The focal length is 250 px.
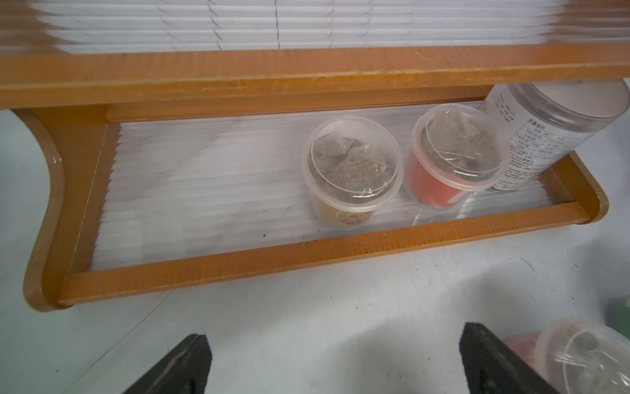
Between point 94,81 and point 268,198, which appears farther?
point 268,198

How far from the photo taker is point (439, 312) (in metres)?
0.217

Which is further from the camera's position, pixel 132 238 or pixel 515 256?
pixel 515 256

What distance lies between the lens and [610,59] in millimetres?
132

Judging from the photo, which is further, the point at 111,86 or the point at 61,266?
the point at 61,266

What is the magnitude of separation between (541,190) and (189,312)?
0.375 meters

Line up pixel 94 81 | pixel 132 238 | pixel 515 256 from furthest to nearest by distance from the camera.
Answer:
pixel 515 256
pixel 132 238
pixel 94 81

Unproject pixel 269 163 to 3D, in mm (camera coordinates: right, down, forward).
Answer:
(-47, -33, 266)

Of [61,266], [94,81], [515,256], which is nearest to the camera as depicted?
[94,81]

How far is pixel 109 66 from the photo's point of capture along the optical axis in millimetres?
100

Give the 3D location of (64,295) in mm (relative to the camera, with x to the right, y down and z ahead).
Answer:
(-182, 67, 184)

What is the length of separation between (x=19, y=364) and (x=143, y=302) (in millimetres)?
81

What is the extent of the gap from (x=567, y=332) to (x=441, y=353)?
0.272 ft

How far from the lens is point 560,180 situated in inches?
10.77

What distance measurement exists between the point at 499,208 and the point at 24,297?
1.302 ft

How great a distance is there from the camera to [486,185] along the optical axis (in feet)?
0.637

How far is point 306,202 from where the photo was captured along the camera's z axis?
0.251 meters

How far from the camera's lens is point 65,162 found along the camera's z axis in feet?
0.648

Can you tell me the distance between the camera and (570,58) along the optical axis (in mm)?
130

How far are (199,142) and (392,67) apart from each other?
222 mm

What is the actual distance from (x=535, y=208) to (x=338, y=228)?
0.661 ft

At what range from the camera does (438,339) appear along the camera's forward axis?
208mm

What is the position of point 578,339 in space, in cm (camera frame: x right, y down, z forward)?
(17.0, 8.6, 16.1)
